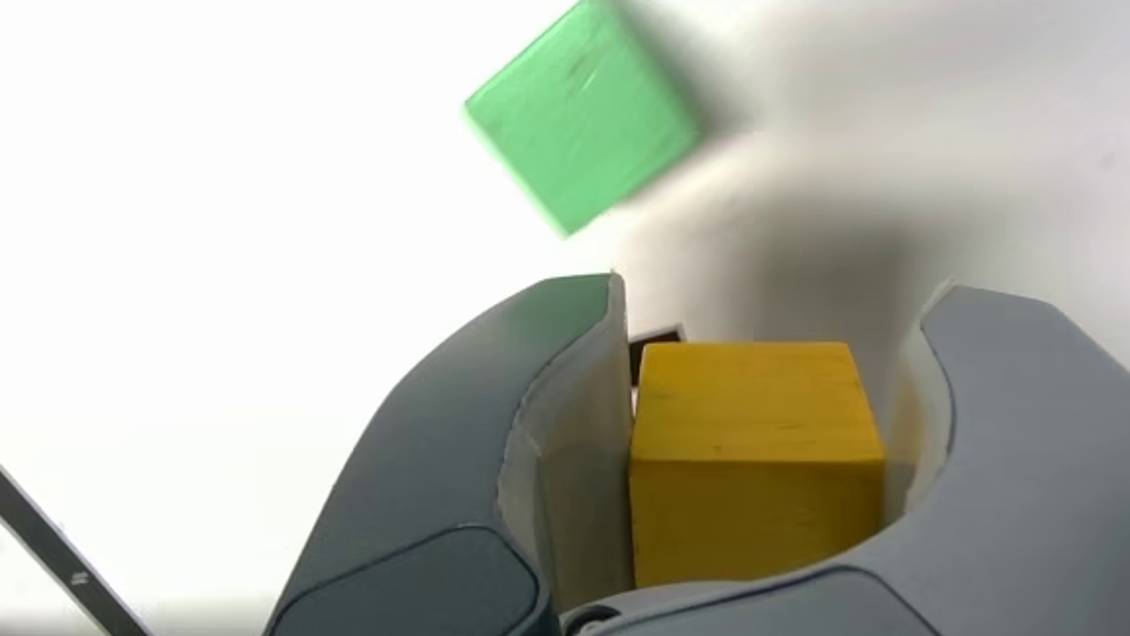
Input: Exceeds 2 cm in width: the green cube? (yes/no)
Output: Yes
Input: Work out how far the green cube is from the camera's viewpoint. Roughly is fine.
Output: 17 cm
